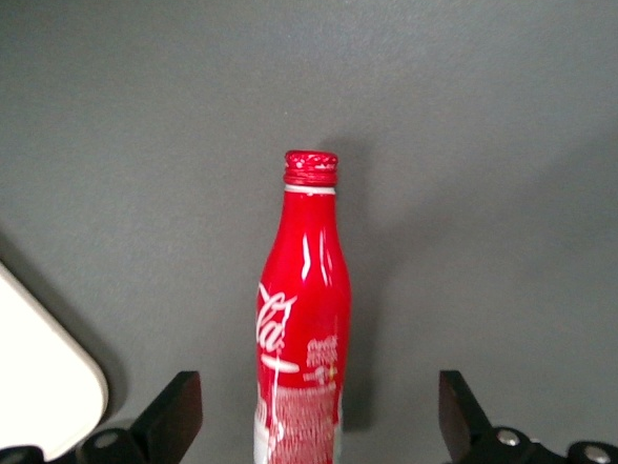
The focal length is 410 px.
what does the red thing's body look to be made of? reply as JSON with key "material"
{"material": "metal"}

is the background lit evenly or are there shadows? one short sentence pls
There are soft shadows on the grey background, so it's not evenly lit.

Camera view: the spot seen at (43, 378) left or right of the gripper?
left

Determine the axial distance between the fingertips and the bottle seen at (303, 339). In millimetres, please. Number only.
27

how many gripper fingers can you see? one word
Two

